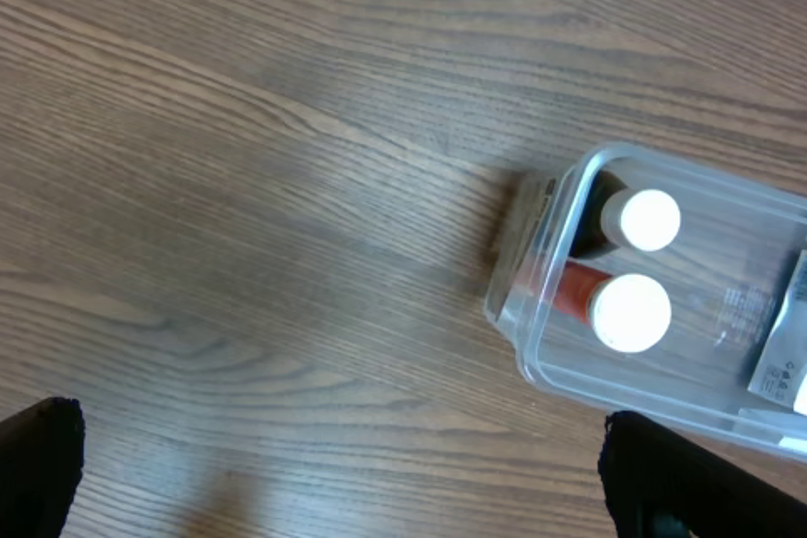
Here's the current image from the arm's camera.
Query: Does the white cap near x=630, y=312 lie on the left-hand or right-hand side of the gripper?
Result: Right.
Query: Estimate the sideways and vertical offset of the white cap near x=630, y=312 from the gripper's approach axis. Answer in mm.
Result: The gripper should go 124 millimetres to the right and 58 millimetres down.
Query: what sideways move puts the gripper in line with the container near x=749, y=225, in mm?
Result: 290 millimetres to the right, approximately.
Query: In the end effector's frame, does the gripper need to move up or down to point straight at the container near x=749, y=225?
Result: For pointing at the container near x=749, y=225, the required vertical shift in the tool frame is down.
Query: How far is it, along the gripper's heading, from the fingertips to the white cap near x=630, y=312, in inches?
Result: About 4.8 inches along the axis.
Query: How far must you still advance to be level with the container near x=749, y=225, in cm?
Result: Approx. 27.8 centimetres.
